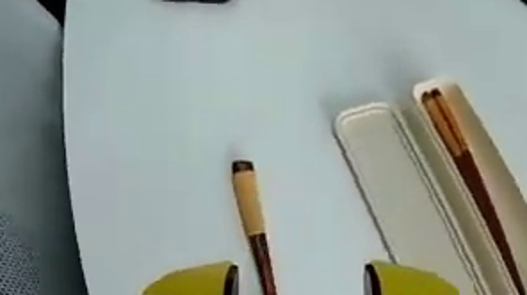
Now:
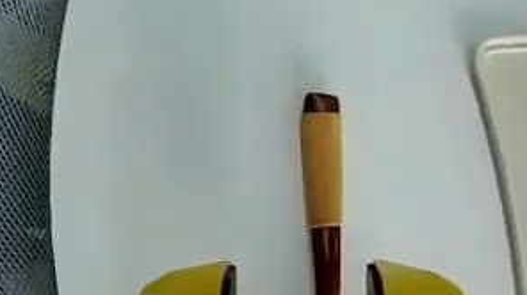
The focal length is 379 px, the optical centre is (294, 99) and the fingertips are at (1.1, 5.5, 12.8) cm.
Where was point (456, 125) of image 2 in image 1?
[329, 170]
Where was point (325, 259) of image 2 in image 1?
[260, 256]
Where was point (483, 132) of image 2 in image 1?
[349, 173]
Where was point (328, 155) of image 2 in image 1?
[252, 196]
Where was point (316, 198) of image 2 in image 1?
[248, 222]
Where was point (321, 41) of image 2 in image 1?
[235, 129]
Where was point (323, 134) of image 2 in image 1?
[247, 183]
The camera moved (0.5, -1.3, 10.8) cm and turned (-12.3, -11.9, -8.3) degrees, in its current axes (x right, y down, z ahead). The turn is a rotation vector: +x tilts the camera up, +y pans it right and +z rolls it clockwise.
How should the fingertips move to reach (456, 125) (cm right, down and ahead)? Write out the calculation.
Match in image 1: (329, 170)
Lens distortion: too large to triangulate
Estimated depth ≈ 16.0 cm
Right of the camera ≈ 7.3 cm
Down from the camera ≈ 1.2 cm
From the fingertips = (right, down, depth) − fingertips = (7.3, 1.2, 16.0) − (1.1, 5.5, 12.8) = (6.2, -4.3, 3.2) cm
Is that point where the fingertips would close? no
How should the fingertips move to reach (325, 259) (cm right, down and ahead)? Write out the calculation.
Match in image 1: (260, 256)
Lens distortion: large, but it mostly cancels out here
Corrected for the turn = (260, 256) rotated by (12.3, 11.9, 8.3) degrees = (323, 167)
Disparity in y = 167 − 259 = -92 px
Pixels from centre = 167 − 99 = 68 px
Depth = (focal length × move down − pixels from centre × move ahead) / disparity = (379 × (-1.3) − 68 × 10.8) / (-92) = (-492.7 − 734.4) / (-92) = -1227.1 / (-92) = 13.3 cm
Right of the camera ≈ 1.2 cm
Down from the camera ≈ 6.1 cm
From the fingertips = (right, down, depth) − fingertips = (1.2, 6.1, 13.3) − (1.1, 5.5, 12.8) = (0.1, 0.6, 0.5) cm
Is that point where the fingertips would close? maybe
